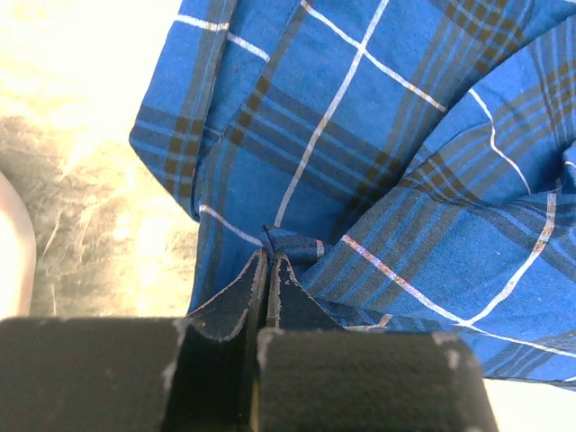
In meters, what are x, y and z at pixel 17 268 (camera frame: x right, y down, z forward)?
(-0.125, 0.023, 0.162)

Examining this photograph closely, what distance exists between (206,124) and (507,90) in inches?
7.34

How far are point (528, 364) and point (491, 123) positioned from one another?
16.8 centimetres

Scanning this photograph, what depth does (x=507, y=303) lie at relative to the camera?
181 millimetres

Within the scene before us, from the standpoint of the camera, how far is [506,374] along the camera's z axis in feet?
0.811

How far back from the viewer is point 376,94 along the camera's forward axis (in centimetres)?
20.5

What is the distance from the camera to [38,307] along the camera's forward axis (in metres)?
0.199

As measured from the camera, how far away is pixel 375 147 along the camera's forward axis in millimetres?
211

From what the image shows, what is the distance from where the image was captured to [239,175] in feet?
0.639

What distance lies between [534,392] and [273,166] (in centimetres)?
31.0

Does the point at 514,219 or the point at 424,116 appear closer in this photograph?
the point at 514,219

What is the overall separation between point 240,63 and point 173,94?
3.9cm

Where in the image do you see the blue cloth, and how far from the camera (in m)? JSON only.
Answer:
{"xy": [360, 135], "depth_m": 0.208}

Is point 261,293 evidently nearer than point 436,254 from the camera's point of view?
Yes

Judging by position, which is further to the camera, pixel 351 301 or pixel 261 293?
pixel 351 301

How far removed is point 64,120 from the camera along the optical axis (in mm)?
179

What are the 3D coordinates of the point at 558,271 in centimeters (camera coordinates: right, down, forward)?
(14.3, 2.8, 18.3)

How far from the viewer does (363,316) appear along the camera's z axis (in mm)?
185
